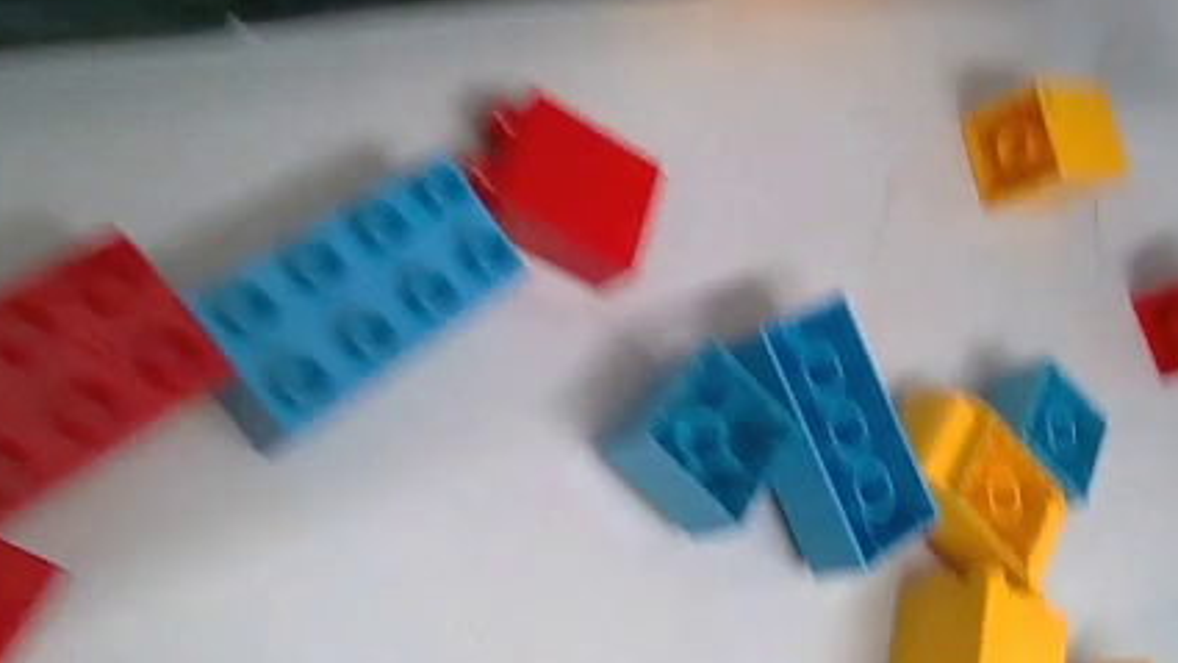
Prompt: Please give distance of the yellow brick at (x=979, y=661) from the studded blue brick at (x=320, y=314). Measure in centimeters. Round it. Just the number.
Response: 17

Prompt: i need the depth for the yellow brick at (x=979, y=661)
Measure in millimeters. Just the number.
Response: 265

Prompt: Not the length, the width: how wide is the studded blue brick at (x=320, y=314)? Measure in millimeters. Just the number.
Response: 29

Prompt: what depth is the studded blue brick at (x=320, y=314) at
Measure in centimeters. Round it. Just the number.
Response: 20

